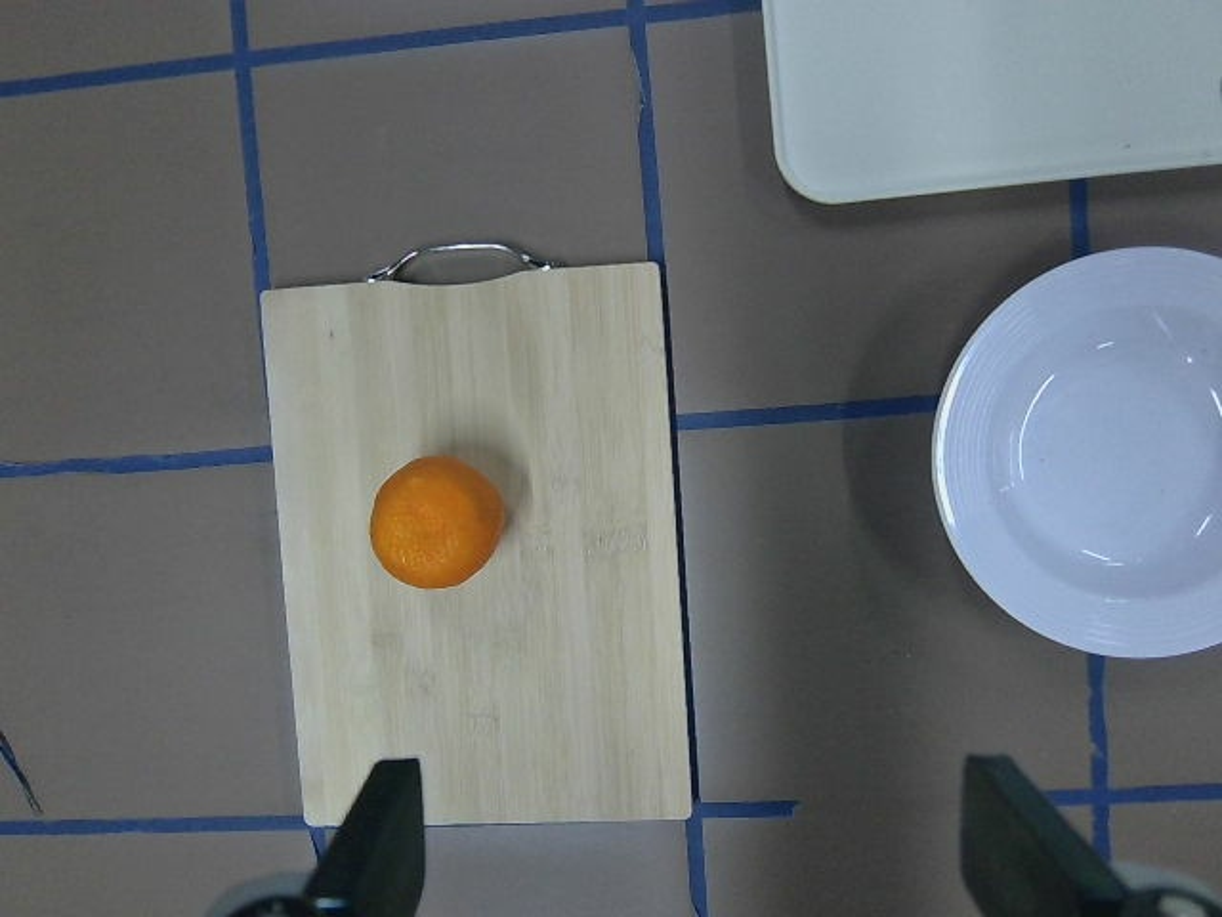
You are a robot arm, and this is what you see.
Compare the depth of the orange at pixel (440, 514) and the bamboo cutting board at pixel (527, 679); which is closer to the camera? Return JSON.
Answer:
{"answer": "orange"}
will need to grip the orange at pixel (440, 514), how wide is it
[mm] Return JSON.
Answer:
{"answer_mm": 70}
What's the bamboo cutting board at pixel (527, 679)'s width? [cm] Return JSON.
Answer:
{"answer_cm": 24.2}
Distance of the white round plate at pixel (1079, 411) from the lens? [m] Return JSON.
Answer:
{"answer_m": 0.505}
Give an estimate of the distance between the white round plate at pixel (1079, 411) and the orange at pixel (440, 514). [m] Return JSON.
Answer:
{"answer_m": 0.363}
